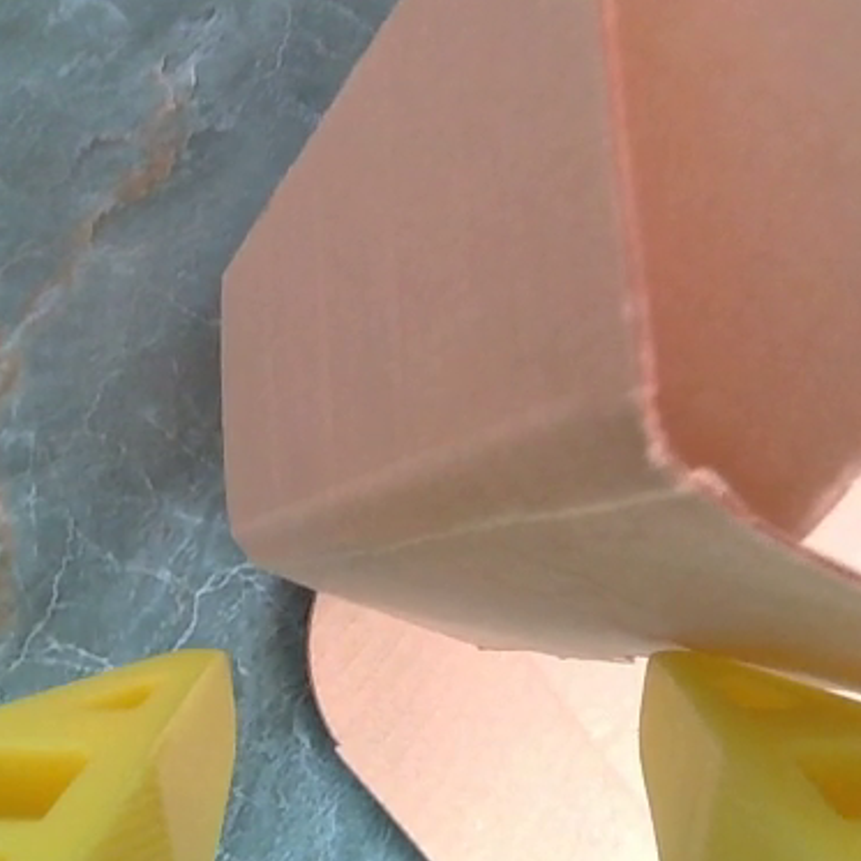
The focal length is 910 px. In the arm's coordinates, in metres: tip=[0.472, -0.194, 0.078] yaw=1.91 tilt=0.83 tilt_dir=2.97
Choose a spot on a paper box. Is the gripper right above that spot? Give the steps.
Paper box: at (460, 377)
Spot straight below the gripper: (263, 654)
Error right in the image ≈ -0.012 m, after correcting for the viewing angle (in raw pixels, the point is right of the landing spot)
Error up in the image ≈ 0.026 m
Image right, in the arm's axes = (cos(yaw), sin(yaw)) = (cos(1.91), sin(1.91)) = (-0.333, 0.943)
Image up, in the arm's axes = (-sin(yaw), cos(yaw)) = (-0.943, -0.333)
Move = error right * image right + error up * image up = -0.012 * (-0.333, 0.943) + 0.026 * (-0.943, -0.333) = (-0.021, -0.020) m
New position = tip + move = (0.472, -0.194) + (-0.021, -0.020) = (0.451, -0.214) m
Distance to move = sqrt((-0.021)^2 + (-0.020)^2) = 0.029 m
Lined up (within 0.02 m)? 0.029 >= 0.02, so no
